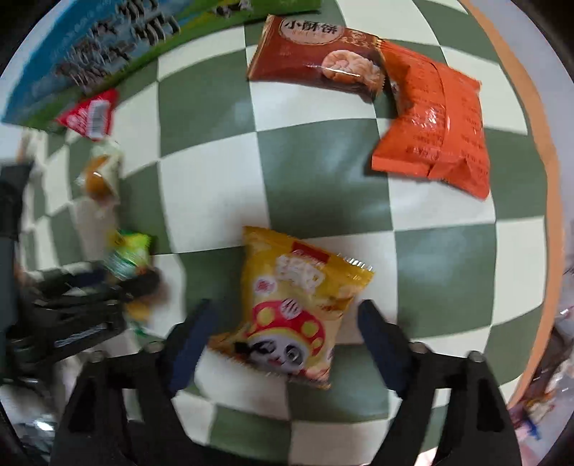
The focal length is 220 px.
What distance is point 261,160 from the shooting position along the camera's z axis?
0.131 metres

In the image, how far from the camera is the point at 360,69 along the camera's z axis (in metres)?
0.103

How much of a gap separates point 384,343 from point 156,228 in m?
0.167

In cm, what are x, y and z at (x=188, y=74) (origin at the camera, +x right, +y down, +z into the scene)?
(-7.6, -13.2, 12.3)

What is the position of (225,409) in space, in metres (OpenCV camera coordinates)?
(-0.057, 0.159, 0.162)

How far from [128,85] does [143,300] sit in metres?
0.205

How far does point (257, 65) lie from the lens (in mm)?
111

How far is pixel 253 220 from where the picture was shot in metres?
0.140

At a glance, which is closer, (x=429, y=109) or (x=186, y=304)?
(x=429, y=109)

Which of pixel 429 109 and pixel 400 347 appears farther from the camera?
pixel 429 109

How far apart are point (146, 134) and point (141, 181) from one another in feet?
0.129

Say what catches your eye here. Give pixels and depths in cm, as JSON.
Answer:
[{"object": "cartoon panda", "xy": [295, 307], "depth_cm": 11.7}, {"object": "green-and-cream checkered mat", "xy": [316, 151], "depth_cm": 12.5}, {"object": "brown biscuit packet", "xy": [316, 61], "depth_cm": 10.5}, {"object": "orange packet", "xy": [437, 132], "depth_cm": 8.9}]

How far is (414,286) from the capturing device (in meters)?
0.127

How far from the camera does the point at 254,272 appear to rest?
4.84 inches

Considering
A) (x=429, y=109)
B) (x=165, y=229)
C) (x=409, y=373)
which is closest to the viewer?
(x=409, y=373)

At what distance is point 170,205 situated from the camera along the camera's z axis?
146 millimetres

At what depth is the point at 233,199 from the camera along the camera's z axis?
13.9 centimetres

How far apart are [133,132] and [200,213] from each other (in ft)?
0.338
